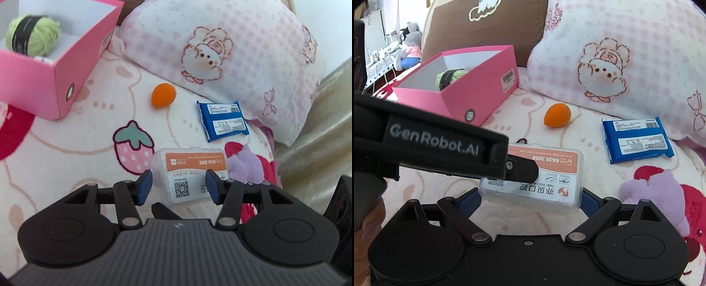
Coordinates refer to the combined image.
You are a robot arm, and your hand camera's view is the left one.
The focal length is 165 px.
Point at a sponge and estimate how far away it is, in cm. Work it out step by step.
Location: (164, 96)
Endpoints: (151, 95), (176, 95)
Size in the image = 176 - 151 = 25 px
Physical size ≈ 4.3 cm
Distance from the camera = focal length · physical size / size in the image = 165 · 4.3 / 25 = 28.4 cm
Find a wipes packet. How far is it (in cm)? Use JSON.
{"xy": [224, 120], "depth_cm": 33.5}
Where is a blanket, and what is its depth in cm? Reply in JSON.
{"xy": [66, 154], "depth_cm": 17.2}
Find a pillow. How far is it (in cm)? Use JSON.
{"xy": [252, 55], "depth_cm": 32.7}
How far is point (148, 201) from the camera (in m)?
0.198
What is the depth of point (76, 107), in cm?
20.7
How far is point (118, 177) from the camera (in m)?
0.197
